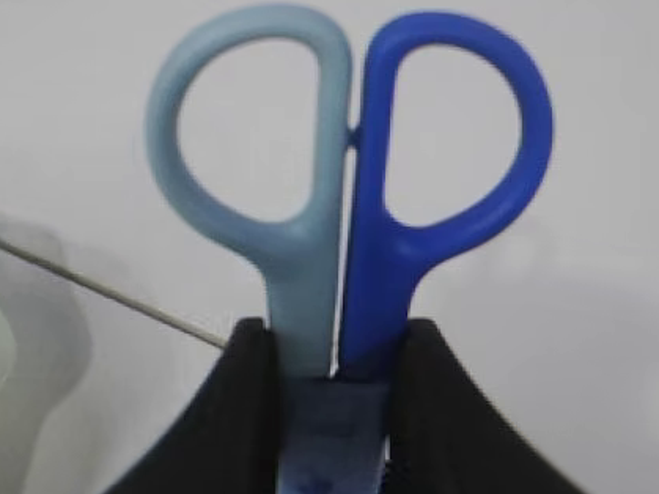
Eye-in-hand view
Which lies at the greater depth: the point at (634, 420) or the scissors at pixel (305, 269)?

point at (634, 420)

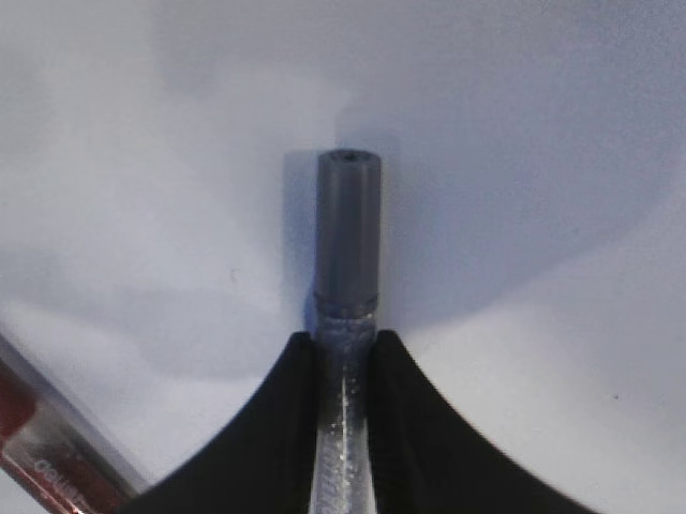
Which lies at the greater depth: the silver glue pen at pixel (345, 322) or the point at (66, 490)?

point at (66, 490)

